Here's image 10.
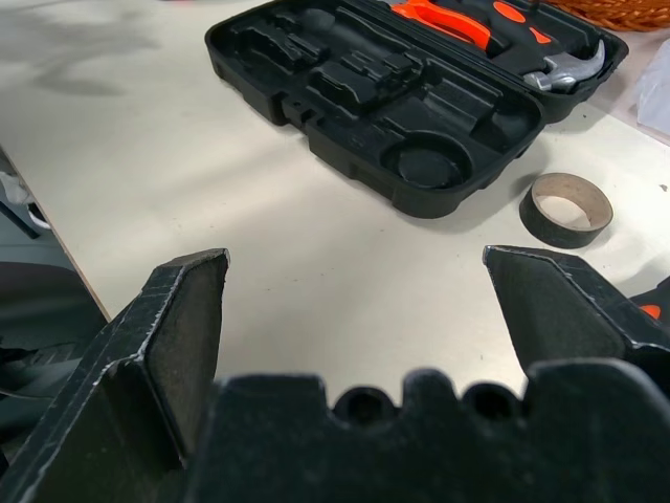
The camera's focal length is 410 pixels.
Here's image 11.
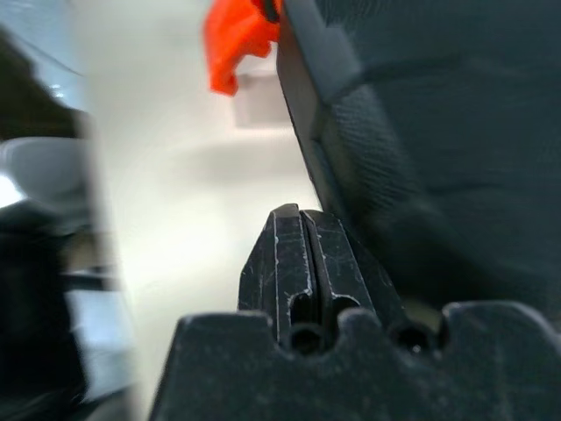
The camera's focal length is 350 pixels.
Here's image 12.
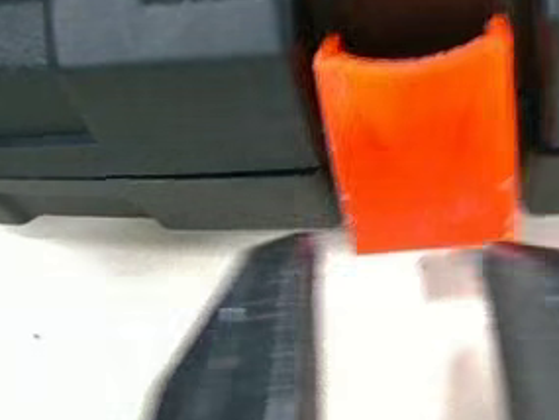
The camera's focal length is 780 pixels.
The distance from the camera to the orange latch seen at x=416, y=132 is 116 millimeters.
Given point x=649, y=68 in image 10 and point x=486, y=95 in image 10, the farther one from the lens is point x=649, y=68 in image 10.
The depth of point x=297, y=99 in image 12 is 123 millimeters.
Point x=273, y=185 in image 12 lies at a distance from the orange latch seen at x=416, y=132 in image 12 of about 34 millimeters.
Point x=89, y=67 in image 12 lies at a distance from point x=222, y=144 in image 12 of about 25 millimeters.
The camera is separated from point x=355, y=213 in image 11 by 81 millimeters.
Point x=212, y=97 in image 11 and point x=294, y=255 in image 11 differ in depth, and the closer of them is point x=294, y=255 in image 11.
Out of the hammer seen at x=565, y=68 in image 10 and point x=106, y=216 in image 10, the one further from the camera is the hammer seen at x=565, y=68 in image 10.
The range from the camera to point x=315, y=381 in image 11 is 43 millimeters.
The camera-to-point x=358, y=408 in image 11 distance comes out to 41 millimeters.
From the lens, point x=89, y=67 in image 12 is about 124 millimeters away.
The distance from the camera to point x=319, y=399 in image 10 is 48 millimeters.
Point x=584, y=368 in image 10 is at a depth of 50 millimeters.
